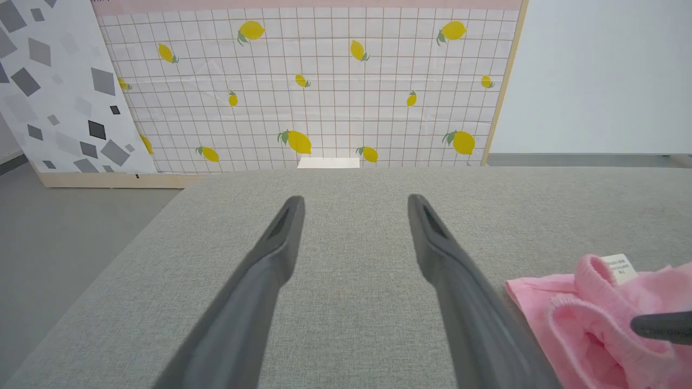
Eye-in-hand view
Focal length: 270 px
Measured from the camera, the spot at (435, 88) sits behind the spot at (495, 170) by 36.7 cm.
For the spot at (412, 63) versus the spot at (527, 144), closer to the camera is the spot at (412, 63).
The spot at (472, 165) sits 88.3 cm from the camera.
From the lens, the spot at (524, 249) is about 26.0 cm away.
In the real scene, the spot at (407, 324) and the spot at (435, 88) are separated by 71.5 cm, point to point.
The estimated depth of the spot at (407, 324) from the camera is 20.5 cm.
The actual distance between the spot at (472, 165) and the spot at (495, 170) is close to 52.2 cm.
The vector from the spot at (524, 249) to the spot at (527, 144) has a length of 94.5 cm.
